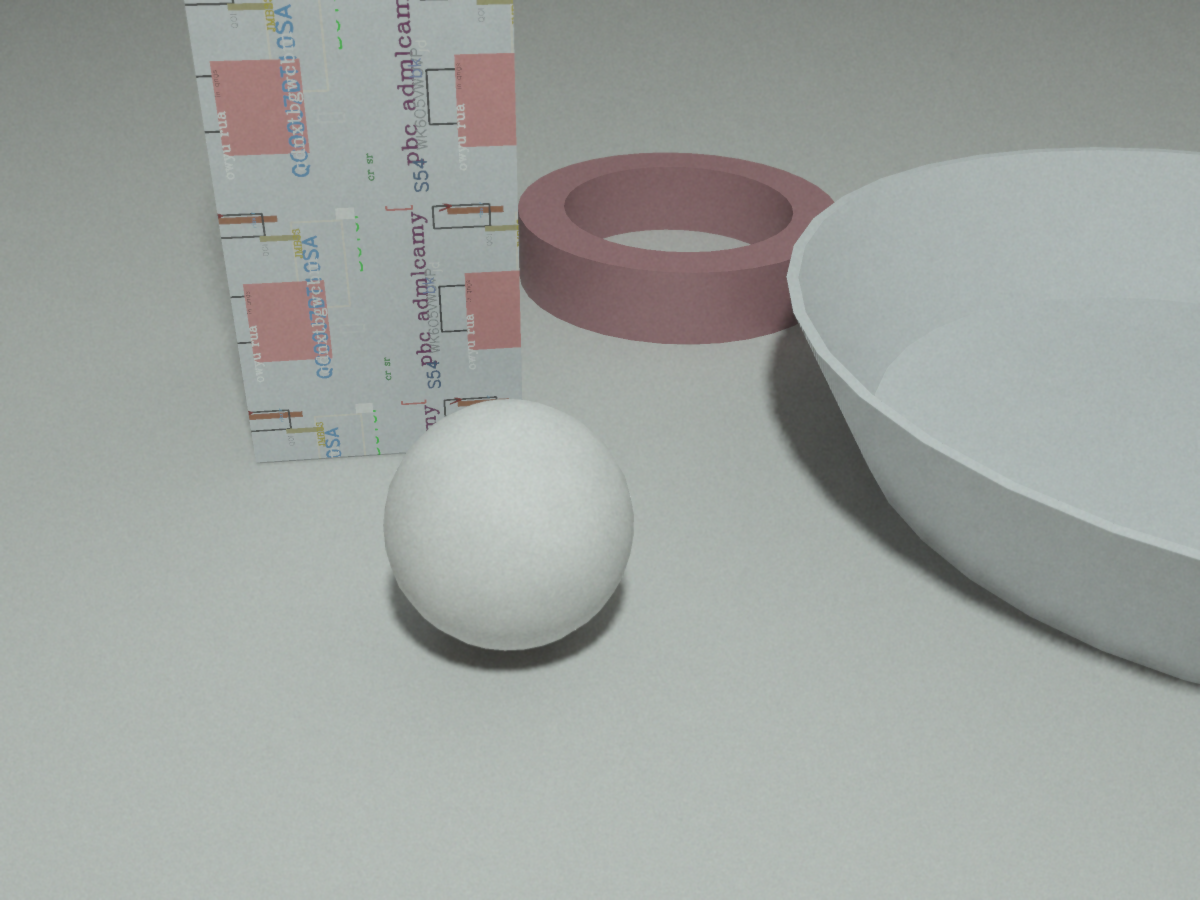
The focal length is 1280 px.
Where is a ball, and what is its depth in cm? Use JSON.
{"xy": [508, 524], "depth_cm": 24.1}
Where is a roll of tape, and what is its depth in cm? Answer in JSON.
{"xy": [664, 280], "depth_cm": 38.2}
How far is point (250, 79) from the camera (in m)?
0.281
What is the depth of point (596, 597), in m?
0.255
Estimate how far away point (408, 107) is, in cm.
28.9
